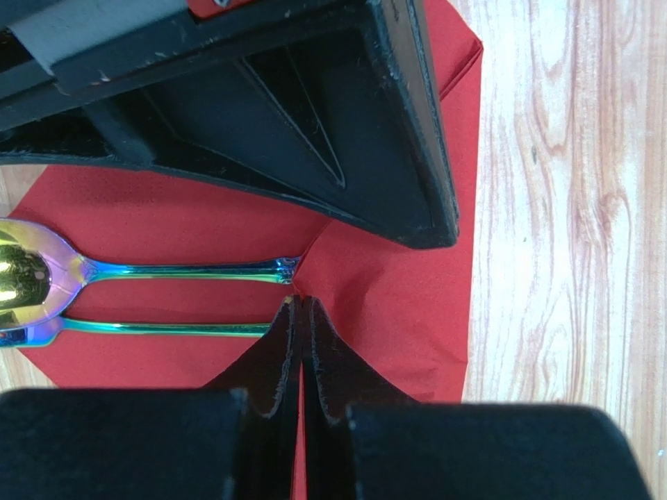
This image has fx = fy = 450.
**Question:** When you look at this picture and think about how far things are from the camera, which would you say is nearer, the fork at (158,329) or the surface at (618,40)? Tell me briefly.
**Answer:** The surface at (618,40).

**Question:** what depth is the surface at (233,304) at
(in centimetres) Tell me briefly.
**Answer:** 16.7 cm from the camera.

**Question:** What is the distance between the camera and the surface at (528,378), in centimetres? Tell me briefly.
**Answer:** 16.8 cm or so.

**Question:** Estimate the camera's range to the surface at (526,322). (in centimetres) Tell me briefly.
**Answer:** Roughly 16.4 cm from the viewpoint.

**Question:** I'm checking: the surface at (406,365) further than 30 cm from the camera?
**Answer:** no

